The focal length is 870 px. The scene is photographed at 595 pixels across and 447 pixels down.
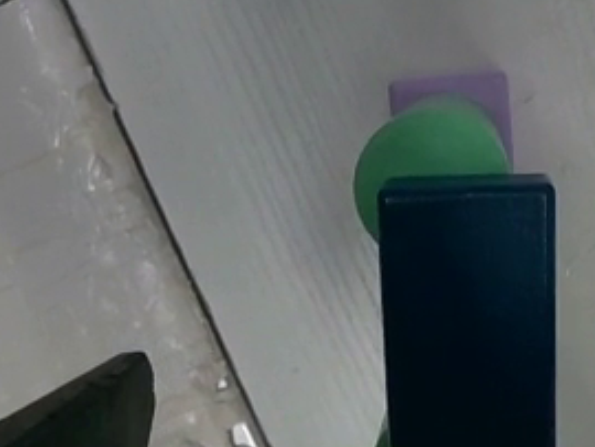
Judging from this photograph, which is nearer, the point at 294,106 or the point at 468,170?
the point at 468,170

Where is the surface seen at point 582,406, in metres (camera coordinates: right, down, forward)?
(0.085, 0.055, 0.248)

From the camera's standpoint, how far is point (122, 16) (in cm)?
25.2

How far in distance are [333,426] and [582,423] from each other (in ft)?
0.247

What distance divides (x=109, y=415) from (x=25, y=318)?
5.88 inches

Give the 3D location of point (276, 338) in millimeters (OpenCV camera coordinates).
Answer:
(-6, 34, 262)

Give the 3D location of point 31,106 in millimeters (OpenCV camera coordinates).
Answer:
(-73, -33, 257)

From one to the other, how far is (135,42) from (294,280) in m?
0.081

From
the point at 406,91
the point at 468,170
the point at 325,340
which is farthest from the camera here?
the point at 325,340

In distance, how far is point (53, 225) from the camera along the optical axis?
26.3 centimetres

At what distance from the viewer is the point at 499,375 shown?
0.480ft

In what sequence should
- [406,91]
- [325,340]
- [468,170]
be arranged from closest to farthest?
[468,170], [406,91], [325,340]

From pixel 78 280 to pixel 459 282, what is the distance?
15.1 cm

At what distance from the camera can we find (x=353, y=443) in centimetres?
26.5

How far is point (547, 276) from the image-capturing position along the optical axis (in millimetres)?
142

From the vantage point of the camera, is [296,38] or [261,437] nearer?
[296,38]

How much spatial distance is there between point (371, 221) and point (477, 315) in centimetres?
2.7

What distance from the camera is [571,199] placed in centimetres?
23.7

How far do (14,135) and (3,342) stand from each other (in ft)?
0.207

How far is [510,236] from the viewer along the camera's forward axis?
14.2cm

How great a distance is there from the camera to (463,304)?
0.146 m

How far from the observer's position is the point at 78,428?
0.395 feet

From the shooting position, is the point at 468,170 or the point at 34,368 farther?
the point at 34,368
